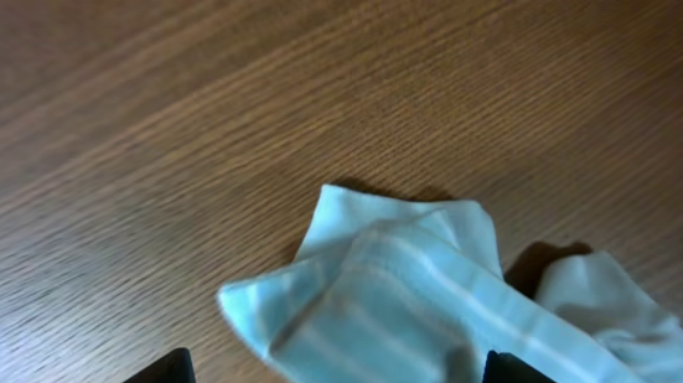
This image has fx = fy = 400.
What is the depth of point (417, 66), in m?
0.150
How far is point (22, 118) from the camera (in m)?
0.147
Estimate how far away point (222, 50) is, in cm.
14.8
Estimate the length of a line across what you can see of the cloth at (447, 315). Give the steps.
Actual size ≈ 14.3 cm
Edge pixels: (224, 315), (671, 315)
Size in pixels = 671 − 224 = 447 px
